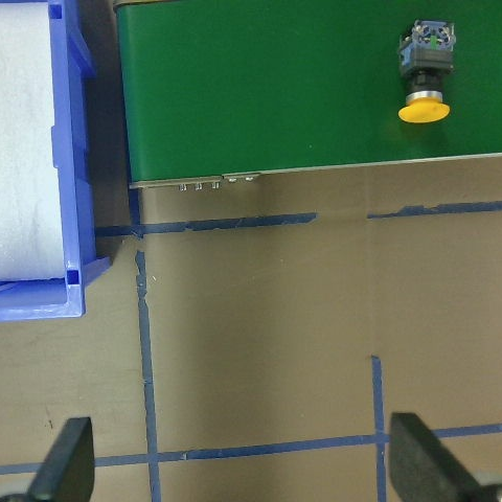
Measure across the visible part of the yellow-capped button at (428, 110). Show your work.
Physical size ≈ 4.0 cm
Edges: (400, 110), (449, 110)
Size in the image = 449 - 400 = 49 px
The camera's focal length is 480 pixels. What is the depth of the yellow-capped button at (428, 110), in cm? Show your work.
Distance from the camera = focal length · physical size / size in the image = 480 · 4.0 / 49 = 39.2 cm
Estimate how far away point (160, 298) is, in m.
0.494
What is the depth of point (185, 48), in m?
0.413
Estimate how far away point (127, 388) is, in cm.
49.8
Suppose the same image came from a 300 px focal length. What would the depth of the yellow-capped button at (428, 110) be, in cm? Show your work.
Distance from the camera = focal length · physical size / size in the image = 300 · 4.0 / 49 = 24.5 cm
